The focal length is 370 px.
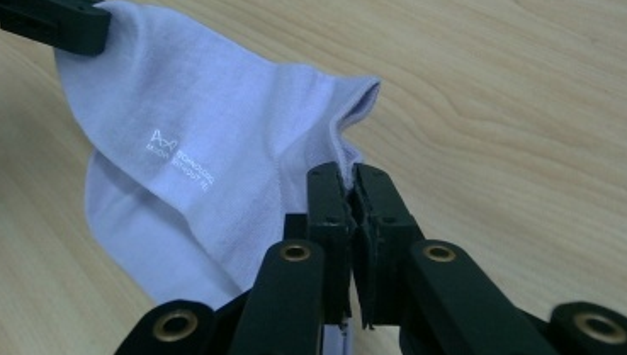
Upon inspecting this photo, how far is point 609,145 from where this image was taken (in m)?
0.190

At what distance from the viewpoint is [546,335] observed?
0.057m

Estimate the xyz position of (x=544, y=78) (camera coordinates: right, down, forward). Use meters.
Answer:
(0.136, -0.058, 0.215)

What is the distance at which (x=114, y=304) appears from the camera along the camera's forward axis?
0.594 feet

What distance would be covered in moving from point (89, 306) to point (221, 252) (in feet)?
0.315

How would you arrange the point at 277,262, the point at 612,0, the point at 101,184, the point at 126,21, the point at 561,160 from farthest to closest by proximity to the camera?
the point at 612,0 → the point at 101,184 → the point at 561,160 → the point at 126,21 → the point at 277,262

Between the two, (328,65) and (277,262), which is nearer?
(277,262)

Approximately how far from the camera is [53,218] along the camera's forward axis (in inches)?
8.28

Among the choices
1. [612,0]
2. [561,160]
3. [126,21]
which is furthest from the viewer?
[612,0]

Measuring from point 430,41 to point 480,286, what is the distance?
217 millimetres

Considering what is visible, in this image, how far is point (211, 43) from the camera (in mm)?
176

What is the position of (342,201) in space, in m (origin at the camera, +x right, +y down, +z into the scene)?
(0.007, 0.006, 0.086)

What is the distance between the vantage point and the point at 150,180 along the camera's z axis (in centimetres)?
17.5

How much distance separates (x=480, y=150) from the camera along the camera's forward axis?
19.7 centimetres

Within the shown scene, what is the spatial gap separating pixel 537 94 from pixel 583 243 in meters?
0.089

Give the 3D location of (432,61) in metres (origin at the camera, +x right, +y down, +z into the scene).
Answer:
(0.076, -0.073, 0.233)

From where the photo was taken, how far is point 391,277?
0.075 m

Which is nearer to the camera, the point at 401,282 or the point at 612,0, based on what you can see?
the point at 401,282

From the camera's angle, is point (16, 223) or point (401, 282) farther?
point (16, 223)

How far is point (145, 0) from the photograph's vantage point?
0.307 m

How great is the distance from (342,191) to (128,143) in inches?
5.11

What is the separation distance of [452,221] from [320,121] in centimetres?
9.4

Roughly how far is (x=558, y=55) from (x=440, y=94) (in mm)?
78
